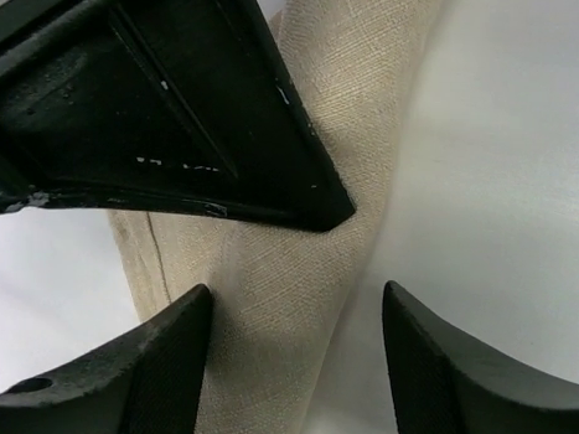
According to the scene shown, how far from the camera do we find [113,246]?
8.69 inches

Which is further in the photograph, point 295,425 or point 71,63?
point 295,425

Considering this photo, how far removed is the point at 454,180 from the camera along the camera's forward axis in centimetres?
14.3

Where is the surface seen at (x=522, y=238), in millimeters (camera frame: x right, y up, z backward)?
(64, -6, -132)

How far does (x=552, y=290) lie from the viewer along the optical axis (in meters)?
0.128

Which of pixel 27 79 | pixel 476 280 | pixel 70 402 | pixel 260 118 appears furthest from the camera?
pixel 476 280

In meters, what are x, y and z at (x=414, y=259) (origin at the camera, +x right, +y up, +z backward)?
(0.038, -0.013, -0.148)

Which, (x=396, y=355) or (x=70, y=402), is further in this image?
(x=396, y=355)

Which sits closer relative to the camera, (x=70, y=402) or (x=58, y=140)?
(x=70, y=402)

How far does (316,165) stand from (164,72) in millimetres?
44

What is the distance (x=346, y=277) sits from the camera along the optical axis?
0.463ft

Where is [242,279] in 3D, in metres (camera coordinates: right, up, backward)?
(-0.013, -0.018, -0.140)

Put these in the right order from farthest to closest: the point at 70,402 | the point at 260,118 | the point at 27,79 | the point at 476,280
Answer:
the point at 476,280 → the point at 260,118 → the point at 27,79 → the point at 70,402

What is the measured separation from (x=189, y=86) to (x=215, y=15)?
0.049ft

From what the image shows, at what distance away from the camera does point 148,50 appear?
3.73 inches

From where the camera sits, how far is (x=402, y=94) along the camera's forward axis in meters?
0.139

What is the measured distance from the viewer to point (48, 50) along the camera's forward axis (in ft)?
0.286

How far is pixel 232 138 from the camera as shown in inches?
4.42

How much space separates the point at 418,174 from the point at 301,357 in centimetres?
6.5

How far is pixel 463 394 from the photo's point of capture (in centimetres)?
7.5

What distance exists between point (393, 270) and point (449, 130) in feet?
0.150

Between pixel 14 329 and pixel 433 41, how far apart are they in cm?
24.9

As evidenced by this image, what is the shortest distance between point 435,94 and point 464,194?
0.032 meters
